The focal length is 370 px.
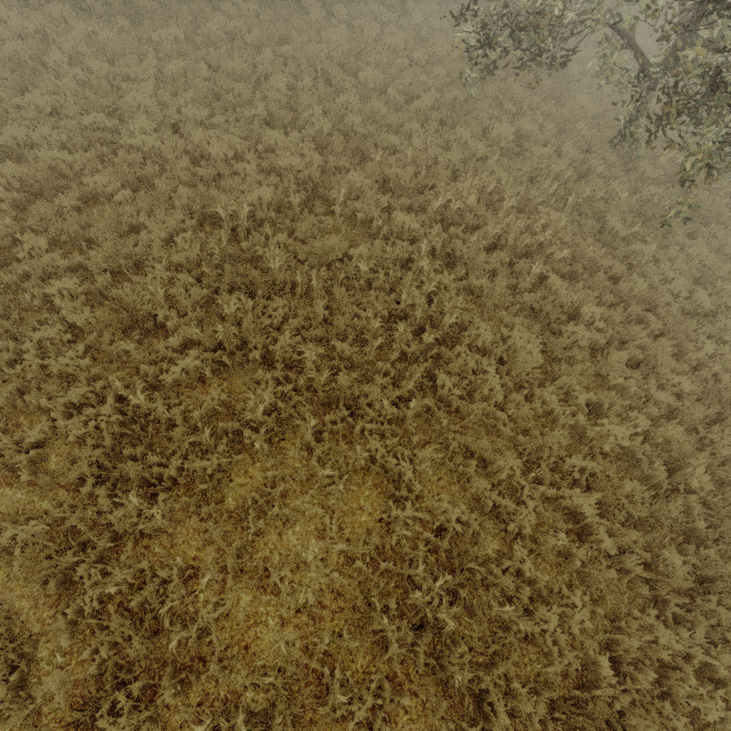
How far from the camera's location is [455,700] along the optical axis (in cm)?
410

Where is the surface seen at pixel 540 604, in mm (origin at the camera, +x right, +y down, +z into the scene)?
(2275, 3105, 4742)

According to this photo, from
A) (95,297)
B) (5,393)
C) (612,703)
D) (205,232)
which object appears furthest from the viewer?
(205,232)

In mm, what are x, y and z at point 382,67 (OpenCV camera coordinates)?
(514, -9241, 11352)

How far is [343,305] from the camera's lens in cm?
657

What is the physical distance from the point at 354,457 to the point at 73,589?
368 cm

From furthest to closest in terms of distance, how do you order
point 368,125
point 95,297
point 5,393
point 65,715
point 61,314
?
point 368,125 → point 95,297 → point 61,314 → point 5,393 → point 65,715

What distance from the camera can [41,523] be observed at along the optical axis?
4.45 meters

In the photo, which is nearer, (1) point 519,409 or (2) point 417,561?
(2) point 417,561

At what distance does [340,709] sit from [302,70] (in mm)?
14182

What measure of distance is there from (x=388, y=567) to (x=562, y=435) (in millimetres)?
3304

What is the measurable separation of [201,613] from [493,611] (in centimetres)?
356

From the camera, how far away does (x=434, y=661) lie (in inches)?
166

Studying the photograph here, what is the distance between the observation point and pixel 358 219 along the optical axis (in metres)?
7.99

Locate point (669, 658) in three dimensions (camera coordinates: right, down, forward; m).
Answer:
(3.67, 3.53, 4.40)

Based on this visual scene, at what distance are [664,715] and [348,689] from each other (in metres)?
3.69

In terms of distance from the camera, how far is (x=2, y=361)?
5.38 meters

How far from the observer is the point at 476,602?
4.86 meters

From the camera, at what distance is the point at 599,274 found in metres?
7.80

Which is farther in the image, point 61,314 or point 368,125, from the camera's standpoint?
point 368,125

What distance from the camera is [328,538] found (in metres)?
4.74

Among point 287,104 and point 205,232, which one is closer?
point 205,232

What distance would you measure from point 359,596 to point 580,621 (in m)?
3.05
